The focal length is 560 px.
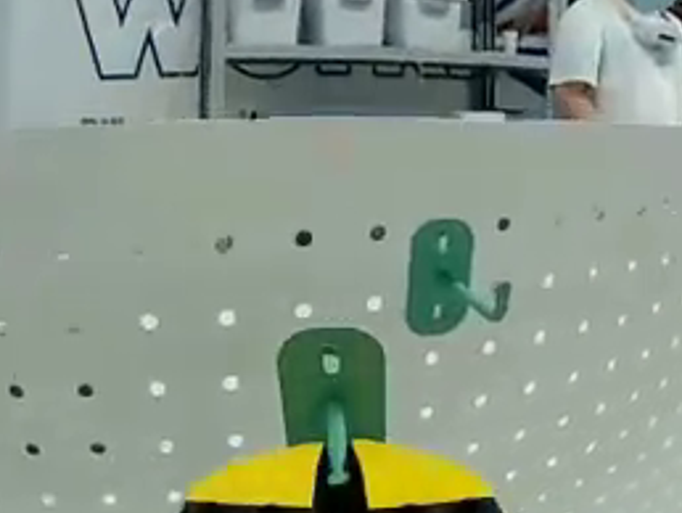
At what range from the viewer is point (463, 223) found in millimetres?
198

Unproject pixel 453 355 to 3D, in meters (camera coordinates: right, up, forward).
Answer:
(0.044, -0.040, 0.215)

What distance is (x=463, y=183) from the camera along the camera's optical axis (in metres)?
0.194

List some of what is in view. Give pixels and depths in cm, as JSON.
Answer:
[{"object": "person", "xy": [625, 54], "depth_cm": 130.1}, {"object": "green hook", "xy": [331, 390], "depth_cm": 12.9}]

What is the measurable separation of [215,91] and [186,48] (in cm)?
61.4

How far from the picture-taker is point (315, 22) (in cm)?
201.2

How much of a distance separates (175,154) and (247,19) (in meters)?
1.951

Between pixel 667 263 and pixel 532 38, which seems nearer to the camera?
pixel 667 263

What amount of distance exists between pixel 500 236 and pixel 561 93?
1355mm

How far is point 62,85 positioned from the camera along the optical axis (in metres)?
2.226

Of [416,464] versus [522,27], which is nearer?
[416,464]

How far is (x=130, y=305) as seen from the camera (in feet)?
0.562

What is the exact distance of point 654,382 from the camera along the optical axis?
0.268 meters

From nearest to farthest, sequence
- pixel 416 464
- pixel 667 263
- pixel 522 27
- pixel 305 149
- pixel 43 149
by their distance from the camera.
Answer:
pixel 416 464, pixel 43 149, pixel 305 149, pixel 667 263, pixel 522 27

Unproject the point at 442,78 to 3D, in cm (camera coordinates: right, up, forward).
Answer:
(54.0, 92.4, 278.8)

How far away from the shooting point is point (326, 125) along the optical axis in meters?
0.172

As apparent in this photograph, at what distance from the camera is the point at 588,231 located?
21.9 centimetres

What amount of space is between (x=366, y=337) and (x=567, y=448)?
189 millimetres
